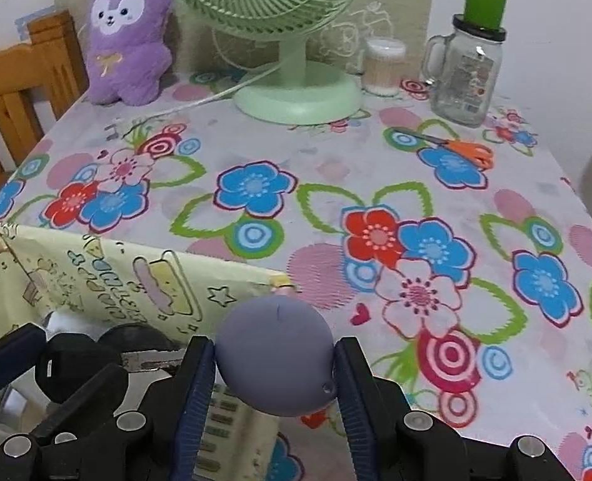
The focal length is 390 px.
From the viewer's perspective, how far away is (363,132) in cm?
44.0

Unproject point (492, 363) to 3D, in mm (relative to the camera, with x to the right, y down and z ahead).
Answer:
(143, 87, 242)

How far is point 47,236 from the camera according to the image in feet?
0.604

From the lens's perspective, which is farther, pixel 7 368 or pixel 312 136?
pixel 312 136

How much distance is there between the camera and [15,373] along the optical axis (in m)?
0.116

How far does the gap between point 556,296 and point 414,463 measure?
298mm

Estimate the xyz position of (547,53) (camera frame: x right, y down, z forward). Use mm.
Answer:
(437, -322, 500)

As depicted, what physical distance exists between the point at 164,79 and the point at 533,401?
623mm

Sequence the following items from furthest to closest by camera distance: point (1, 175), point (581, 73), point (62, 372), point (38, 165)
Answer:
point (1, 175)
point (581, 73)
point (38, 165)
point (62, 372)

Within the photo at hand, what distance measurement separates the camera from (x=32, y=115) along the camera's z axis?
586 mm

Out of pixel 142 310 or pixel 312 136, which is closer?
pixel 142 310

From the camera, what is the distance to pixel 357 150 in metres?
0.412

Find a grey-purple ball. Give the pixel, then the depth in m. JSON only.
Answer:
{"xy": [274, 364], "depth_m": 0.114}

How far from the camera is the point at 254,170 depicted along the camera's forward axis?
381 millimetres

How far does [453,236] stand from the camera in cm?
32.7

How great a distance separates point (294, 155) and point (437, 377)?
0.869ft

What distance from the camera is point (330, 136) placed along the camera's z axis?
1.409 ft

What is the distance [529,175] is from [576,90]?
1.133ft
